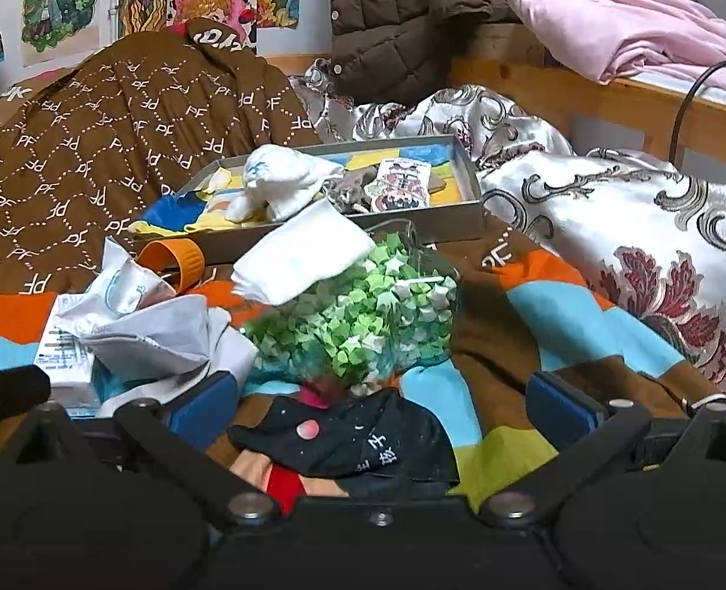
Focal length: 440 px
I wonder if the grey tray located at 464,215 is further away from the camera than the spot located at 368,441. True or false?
True
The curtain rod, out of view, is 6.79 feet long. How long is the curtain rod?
The curtain rod is 6.79 feet long.
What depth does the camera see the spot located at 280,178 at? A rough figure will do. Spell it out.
Four hundred one millimetres
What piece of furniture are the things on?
Bed
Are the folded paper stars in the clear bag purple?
No, they're green and white.
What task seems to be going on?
The gripper seems to be tidying up assorted items, perhaps sorting them into the tray.
